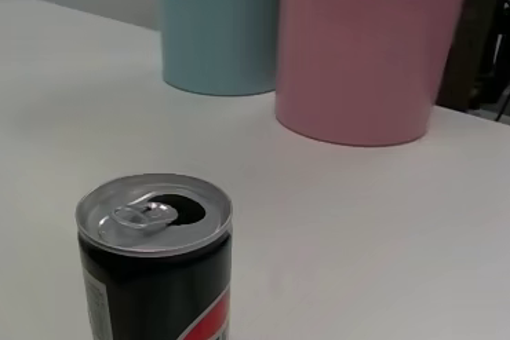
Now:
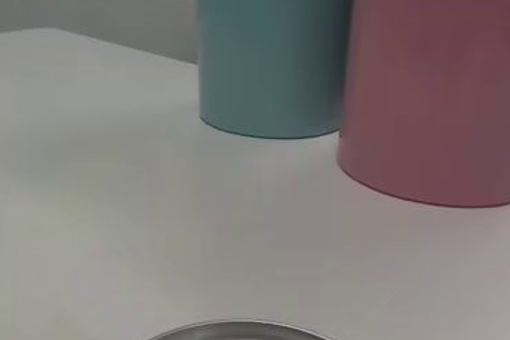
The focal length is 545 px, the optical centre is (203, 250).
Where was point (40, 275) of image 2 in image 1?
[38, 200]
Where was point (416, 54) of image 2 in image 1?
[327, 24]
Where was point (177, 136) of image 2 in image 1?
[143, 96]
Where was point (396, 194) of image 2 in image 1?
[318, 138]
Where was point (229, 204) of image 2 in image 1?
[184, 147]
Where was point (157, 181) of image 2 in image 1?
[127, 131]
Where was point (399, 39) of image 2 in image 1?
[313, 12]
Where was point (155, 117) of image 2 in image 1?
[124, 80]
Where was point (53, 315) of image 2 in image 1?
[50, 226]
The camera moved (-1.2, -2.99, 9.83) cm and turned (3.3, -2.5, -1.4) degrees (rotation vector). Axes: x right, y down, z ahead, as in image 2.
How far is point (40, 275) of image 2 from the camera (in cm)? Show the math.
Same point in image 1: (38, 200)
Lens distortion: small
Without the rotation = (38, 200) rotated by (-3.3, 2.5, 1.4) degrees = (65, 228)
Shift in y = 228 − 275 = -47 px
Pixels from centre = 228 − 250 = -22 px
Depth = (focal length × move down − pixels from centre × move ahead) / shift = (545 × (-2.99) − (-22) × 9.83) / (-47) = (-1629.55 − (-216.26)) / (-47) = -1413.29 / (-47) = 30.1 cm
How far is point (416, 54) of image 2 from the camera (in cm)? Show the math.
Same point in image 1: (327, 24)
Lens distortion: small
Without the rotation = (327, 24) rotated by (-3.3, 2.5, 1.4) degrees = (354, 61)
Shift in x = 354 − 416 = -62 px
Pixels from centre = 354 − 203 = 151 px
Depth = (focal length × move right − pixels from centre × move ahead) / shift = (545 × (-1.2) − 151 × 9.83) / (-62) = (-654 − 1484.33) / (-62) = -2138.33 / (-62) = 34.5 cm
